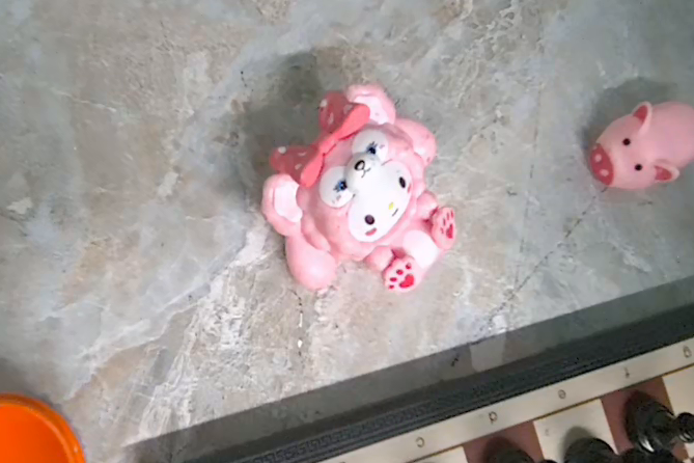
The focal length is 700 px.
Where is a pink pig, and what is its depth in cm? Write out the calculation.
Position in the image: (647, 143)
Endpoints: (607, 187), (689, 104)
Size in pixels = √((689 − 607)² + (187 − 104)²) = 117 px
Real size ≈ 4.7 cm
Distance = focal length × real size / size in pixels = 700 × 4.7 / 117 = 28.1 cm
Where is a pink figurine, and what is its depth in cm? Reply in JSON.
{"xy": [354, 188], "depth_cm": 23.8}
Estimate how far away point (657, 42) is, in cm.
33.4
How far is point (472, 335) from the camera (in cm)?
28.1
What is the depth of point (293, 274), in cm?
26.2
